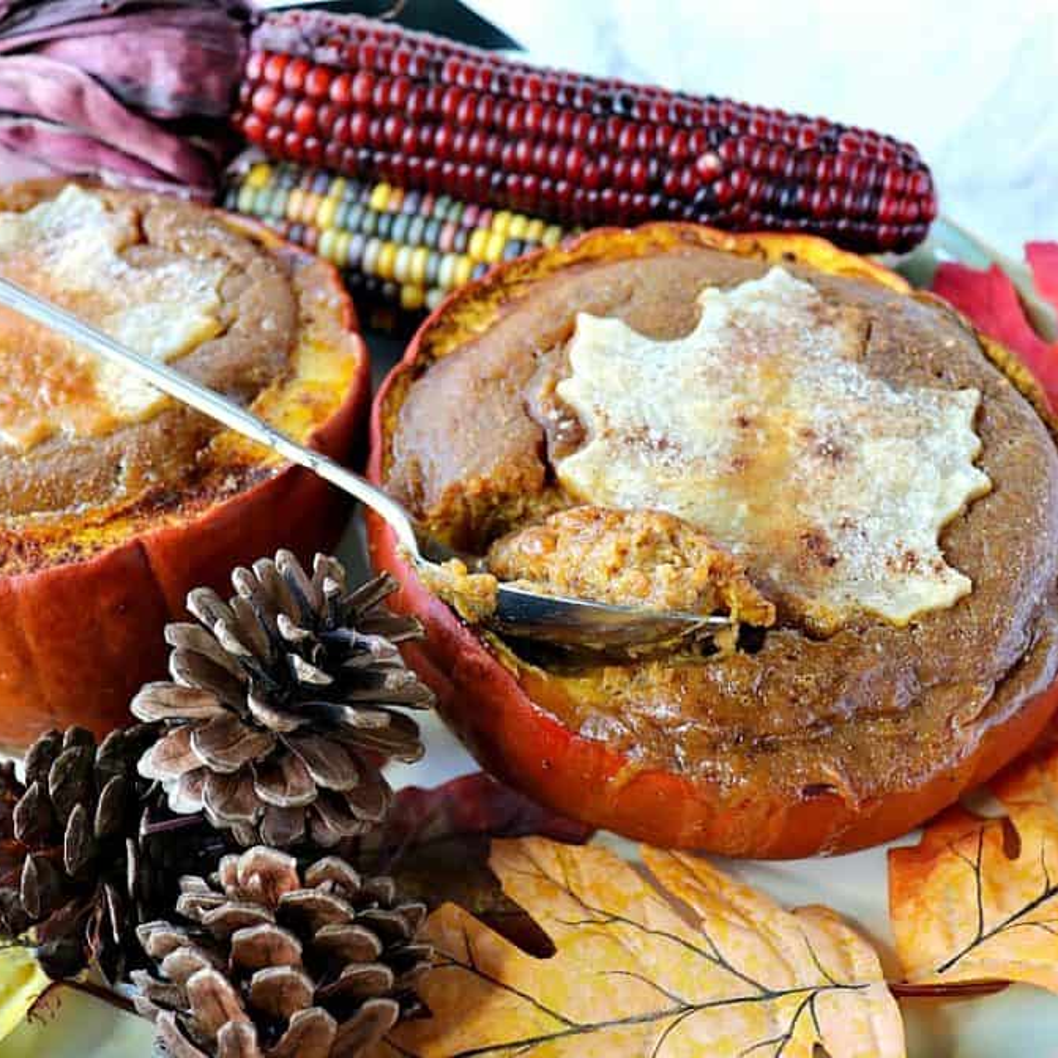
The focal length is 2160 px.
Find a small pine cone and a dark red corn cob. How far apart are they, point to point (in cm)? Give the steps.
Small pine cone: pixel (284, 707), depth ~ 39.7 cm
Dark red corn cob: pixel (568, 136), depth ~ 52.2 cm
Difference in the image plane ~ 14.1 cm
Depth difference = 52.2 - 39.7 = 12.5 cm
Straight-line distance = sqrt(difference in the image plane**2 + depth difference**2) = sqrt(14.1**2 + 12.5**2) = 18.8 cm
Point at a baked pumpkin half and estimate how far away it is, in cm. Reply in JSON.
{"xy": [745, 522], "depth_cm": 42.5}
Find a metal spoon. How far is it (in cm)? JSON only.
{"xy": [410, 538], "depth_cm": 42.8}
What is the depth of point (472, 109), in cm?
52.5
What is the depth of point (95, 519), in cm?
43.7
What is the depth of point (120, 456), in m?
0.442
